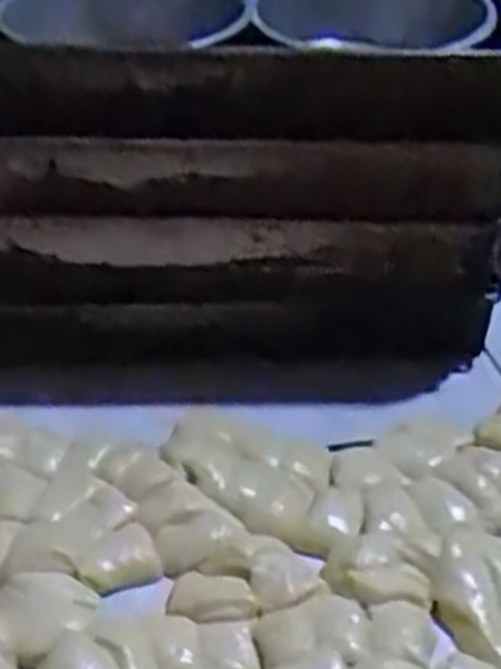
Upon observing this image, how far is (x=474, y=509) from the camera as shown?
582mm

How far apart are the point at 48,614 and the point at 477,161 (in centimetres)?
38.0

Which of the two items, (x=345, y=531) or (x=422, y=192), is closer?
(x=345, y=531)

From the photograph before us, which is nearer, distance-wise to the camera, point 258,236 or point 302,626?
point 302,626

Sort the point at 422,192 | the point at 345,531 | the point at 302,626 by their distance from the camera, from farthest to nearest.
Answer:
the point at 422,192 → the point at 345,531 → the point at 302,626

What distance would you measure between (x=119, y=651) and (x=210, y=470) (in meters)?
0.14

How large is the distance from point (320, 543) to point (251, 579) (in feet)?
0.17

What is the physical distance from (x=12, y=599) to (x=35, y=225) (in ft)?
0.81

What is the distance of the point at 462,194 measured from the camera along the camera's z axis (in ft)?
2.10

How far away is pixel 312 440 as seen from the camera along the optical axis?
0.65 m

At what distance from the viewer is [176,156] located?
1.995 feet

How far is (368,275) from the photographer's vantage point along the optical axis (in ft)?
2.20

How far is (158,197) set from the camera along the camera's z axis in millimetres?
628

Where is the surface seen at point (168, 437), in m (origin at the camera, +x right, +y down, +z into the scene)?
(-0.052, 0.066, 0.628)

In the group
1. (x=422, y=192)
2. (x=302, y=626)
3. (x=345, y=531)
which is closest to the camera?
(x=302, y=626)

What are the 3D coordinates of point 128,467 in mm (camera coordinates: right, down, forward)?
(-75, 81, 598)

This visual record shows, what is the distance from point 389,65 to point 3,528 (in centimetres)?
34.5

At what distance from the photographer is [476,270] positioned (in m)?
0.69

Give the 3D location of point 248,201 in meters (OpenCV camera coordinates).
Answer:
(-0.002, -0.080, 0.625)

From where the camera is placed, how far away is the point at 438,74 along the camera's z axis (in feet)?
1.96

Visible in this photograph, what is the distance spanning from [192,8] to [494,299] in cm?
27.9

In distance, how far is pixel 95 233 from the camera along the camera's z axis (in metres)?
0.65

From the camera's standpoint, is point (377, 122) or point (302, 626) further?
point (377, 122)
